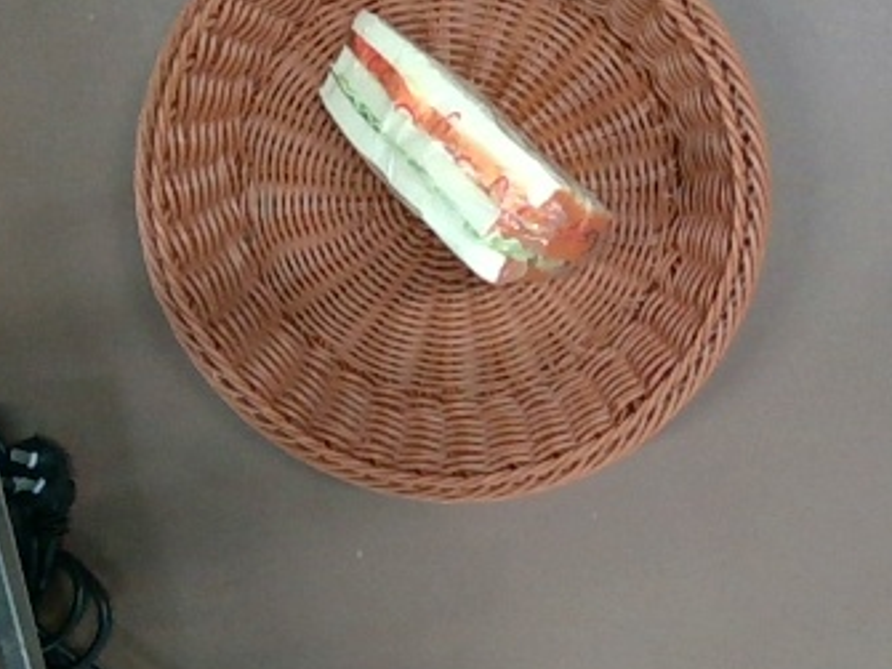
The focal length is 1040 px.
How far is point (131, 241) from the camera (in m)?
0.541
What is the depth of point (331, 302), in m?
0.532
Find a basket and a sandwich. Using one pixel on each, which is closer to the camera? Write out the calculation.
Basket: at (238, 334), depth ≈ 51.2 cm
Sandwich: at (456, 145), depth ≈ 41.9 cm
Comparison: 41.9 < 51.2
Answer: sandwich
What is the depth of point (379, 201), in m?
0.514
